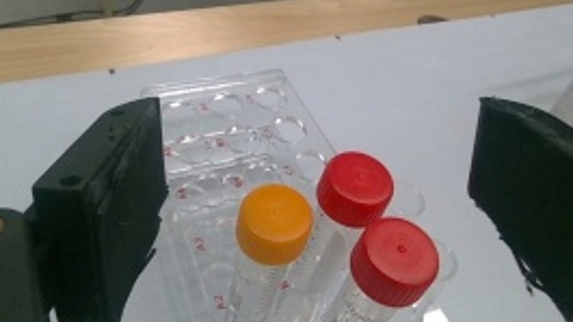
Grasp planning: width of the orange cap (inches)? Just the number. Answer: 0.8
What's the depth of the orange cap in this frame (inches)? Just the number. Answer: 5.1
